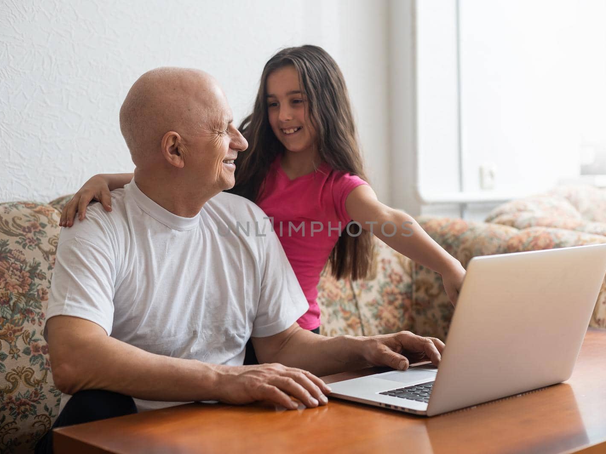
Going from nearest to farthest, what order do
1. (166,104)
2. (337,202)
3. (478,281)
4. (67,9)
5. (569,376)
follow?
(478,281)
(569,376)
(166,104)
(337,202)
(67,9)

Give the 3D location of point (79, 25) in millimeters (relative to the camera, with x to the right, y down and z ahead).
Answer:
(-689, -622, 2117)

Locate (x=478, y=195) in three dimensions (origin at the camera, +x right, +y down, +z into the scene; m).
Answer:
(0.85, -0.15, 3.27)

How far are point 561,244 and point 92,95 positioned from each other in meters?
1.65

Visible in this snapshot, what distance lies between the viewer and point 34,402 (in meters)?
1.69

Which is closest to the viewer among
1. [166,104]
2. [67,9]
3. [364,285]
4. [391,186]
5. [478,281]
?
[478,281]

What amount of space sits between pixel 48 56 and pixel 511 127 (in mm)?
2367

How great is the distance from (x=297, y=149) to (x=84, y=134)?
0.81 m

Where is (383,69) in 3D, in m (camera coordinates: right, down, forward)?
(0.38, -0.74, 3.22)

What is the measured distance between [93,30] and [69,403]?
4.76 ft

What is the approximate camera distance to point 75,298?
112 cm

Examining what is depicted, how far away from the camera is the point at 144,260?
1.32 meters

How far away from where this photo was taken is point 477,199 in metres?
3.26

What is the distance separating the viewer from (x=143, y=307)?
1303mm

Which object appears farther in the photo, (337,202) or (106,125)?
(106,125)

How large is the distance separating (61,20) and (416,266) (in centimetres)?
153

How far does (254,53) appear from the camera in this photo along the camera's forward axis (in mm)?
2632

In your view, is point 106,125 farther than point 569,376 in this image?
Yes

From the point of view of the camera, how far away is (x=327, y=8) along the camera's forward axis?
2.91m

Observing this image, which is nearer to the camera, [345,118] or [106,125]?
[345,118]

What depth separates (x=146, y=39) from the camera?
2.29 meters

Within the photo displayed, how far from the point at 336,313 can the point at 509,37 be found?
1.97m

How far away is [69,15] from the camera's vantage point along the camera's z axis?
209cm
